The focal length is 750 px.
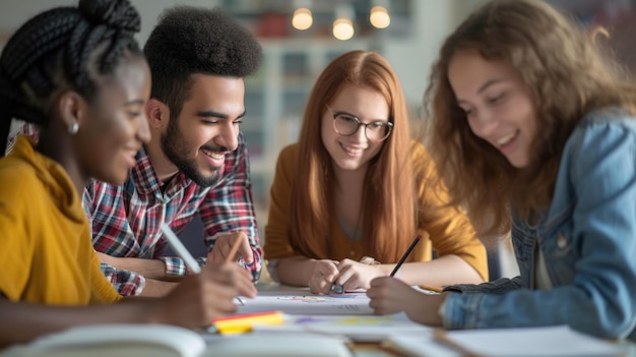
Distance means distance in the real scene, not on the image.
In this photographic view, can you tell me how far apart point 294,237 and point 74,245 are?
1008mm

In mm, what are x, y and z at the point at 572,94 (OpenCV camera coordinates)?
(428, -142, 1255)

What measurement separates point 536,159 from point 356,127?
84cm

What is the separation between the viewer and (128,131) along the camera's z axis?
1.21 metres

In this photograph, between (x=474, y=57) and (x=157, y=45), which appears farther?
(x=157, y=45)

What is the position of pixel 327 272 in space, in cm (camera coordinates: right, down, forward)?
(2, 21, 171)

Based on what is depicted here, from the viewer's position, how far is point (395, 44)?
6266mm

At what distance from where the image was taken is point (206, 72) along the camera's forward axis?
1903 millimetres

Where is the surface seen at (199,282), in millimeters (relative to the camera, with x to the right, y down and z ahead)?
(-170, 149, 1072)

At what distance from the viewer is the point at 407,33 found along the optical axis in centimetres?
636

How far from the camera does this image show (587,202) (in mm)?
1122

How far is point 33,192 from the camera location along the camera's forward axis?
3.60 feet

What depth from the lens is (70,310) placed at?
103 centimetres

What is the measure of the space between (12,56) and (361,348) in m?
0.71

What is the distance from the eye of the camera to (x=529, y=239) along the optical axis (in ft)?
4.50

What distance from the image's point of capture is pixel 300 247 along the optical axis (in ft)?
7.05

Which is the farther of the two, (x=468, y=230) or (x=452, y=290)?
(x=468, y=230)

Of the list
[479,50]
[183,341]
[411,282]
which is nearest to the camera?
[183,341]

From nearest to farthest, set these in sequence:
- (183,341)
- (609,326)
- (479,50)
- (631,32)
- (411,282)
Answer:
(183,341) → (609,326) → (479,50) → (411,282) → (631,32)

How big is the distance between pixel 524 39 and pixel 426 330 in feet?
1.68

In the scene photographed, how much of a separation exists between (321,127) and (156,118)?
0.48 m

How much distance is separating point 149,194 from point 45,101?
83cm

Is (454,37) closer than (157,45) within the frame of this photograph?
Yes
